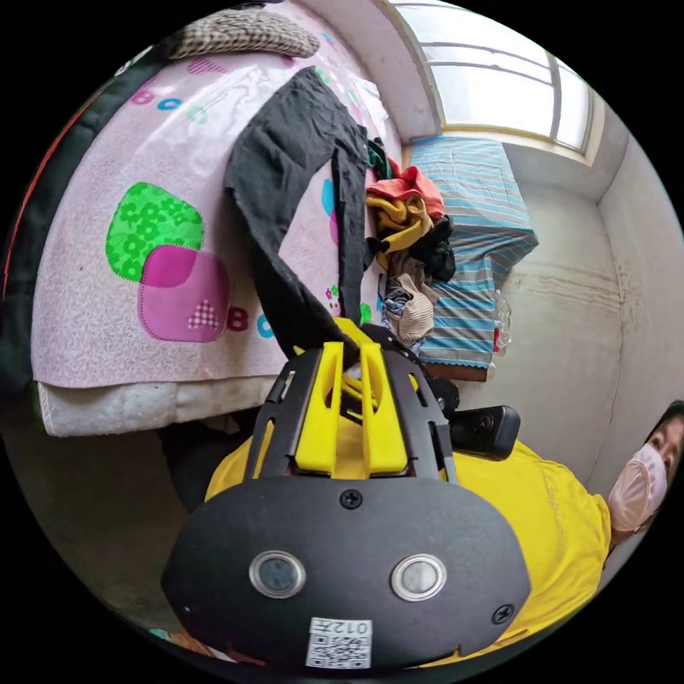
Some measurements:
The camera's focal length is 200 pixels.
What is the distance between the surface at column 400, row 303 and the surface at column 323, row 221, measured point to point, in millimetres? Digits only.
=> 525
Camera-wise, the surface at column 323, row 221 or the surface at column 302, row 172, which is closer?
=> surface at column 302, row 172
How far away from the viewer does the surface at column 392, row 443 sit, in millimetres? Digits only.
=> 68
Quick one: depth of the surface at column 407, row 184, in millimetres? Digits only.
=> 689
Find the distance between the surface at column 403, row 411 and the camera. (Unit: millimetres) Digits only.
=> 80
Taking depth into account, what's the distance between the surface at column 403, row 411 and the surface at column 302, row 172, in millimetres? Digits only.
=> 537
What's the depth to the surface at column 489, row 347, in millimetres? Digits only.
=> 1020
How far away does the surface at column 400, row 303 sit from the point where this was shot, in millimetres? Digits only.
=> 870
